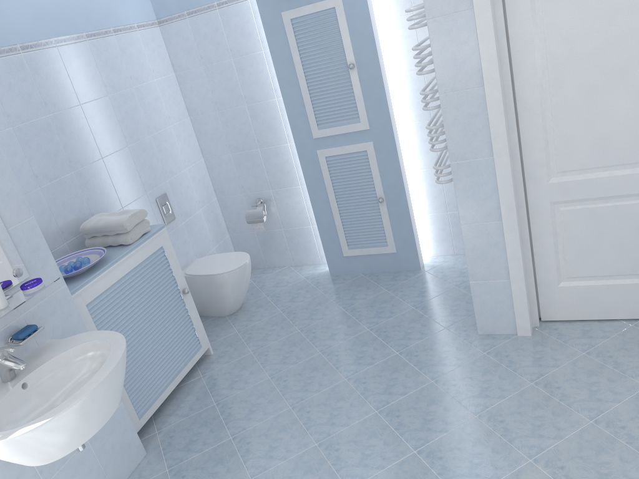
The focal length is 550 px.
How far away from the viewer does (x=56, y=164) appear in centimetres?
308

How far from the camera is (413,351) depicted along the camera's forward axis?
306 centimetres

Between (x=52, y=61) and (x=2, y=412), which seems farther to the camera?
(x=52, y=61)

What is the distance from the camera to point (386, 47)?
11.6 feet

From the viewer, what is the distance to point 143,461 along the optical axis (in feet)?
9.14

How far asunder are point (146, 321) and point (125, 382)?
341mm

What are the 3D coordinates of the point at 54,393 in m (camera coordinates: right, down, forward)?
(-1.03, 0.60, 2.16)

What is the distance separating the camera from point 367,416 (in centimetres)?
268

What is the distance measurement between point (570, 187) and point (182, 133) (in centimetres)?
273

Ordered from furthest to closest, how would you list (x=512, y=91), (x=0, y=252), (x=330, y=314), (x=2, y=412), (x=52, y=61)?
1. (x=330, y=314)
2. (x=52, y=61)
3. (x=512, y=91)
4. (x=0, y=252)
5. (x=2, y=412)

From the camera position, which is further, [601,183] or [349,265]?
[349,265]

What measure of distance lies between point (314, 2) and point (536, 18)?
4.73ft

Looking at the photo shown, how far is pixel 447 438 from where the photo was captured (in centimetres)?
242

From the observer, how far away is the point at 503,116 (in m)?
2.50

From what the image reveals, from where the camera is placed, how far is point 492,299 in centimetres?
293

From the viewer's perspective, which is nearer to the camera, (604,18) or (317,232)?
(604,18)

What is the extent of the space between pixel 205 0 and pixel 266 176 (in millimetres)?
1298

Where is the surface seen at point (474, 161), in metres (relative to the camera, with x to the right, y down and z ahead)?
(0.74, -0.37, 2.64)

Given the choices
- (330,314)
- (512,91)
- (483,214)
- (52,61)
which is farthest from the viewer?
(330,314)

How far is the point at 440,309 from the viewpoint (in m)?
3.38

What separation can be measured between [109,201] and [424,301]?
6.77ft

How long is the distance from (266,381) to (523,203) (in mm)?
1689

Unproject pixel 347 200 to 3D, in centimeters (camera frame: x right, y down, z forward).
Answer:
(20, -27, 387)
